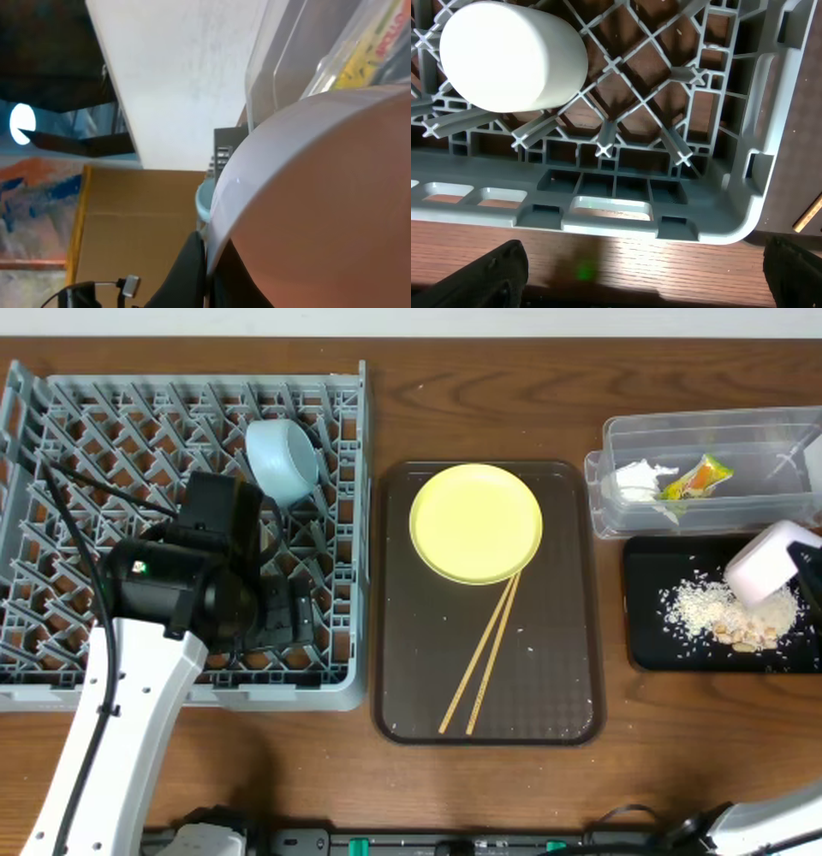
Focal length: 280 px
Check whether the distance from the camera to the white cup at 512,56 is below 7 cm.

No.

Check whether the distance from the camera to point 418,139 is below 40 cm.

Yes.

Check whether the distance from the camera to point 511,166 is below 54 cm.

Yes.

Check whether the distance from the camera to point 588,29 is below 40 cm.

Yes.

